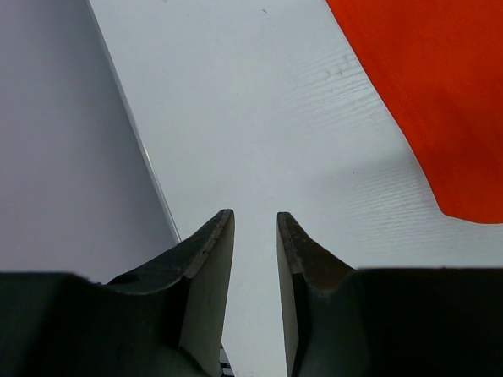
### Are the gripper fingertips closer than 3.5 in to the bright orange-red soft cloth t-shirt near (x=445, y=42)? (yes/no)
no

